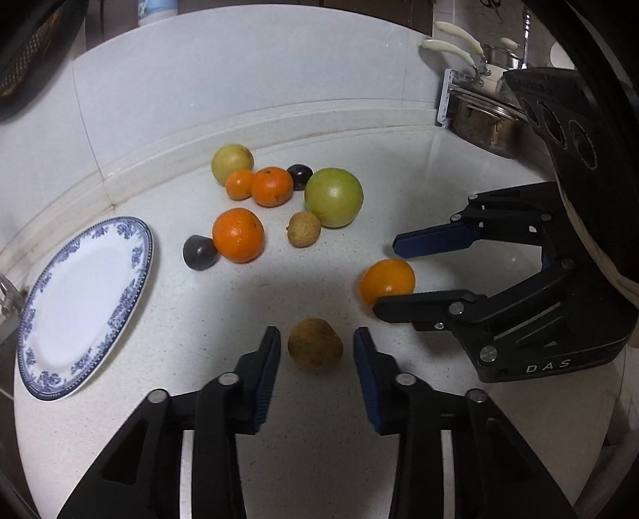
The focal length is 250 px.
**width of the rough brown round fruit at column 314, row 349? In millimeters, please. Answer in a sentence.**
The rough brown round fruit at column 314, row 349 has a width of 25 mm.

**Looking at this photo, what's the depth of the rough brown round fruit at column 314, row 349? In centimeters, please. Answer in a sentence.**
The rough brown round fruit at column 314, row 349 appears at a camera distance of 11.2 cm.

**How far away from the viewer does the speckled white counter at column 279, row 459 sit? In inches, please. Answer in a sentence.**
The speckled white counter at column 279, row 459 has a depth from the camera of 3.7 in.

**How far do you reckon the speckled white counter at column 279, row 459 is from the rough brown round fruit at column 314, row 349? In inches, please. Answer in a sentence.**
The segment joining the speckled white counter at column 279, row 459 and the rough brown round fruit at column 314, row 349 has a length of 2.4 in.

